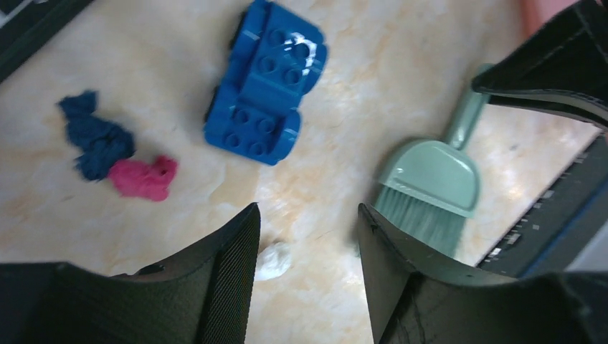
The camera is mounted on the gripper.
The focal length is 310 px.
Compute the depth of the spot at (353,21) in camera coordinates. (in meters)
0.229
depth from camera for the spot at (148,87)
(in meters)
0.190
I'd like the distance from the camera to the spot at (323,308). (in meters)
0.272
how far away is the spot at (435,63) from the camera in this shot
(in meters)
0.262
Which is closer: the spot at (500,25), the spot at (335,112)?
spot at (335,112)
